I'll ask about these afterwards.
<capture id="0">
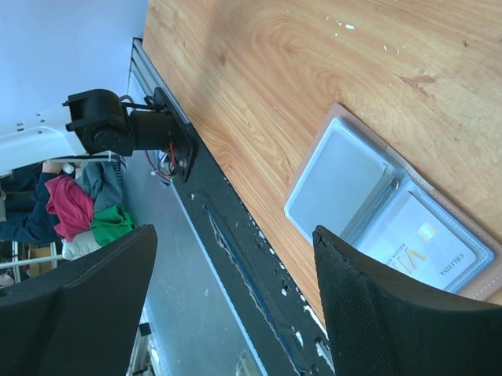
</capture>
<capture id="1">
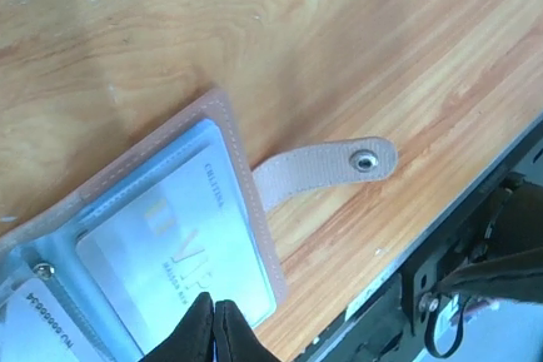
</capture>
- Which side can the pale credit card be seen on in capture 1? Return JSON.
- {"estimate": "left"}
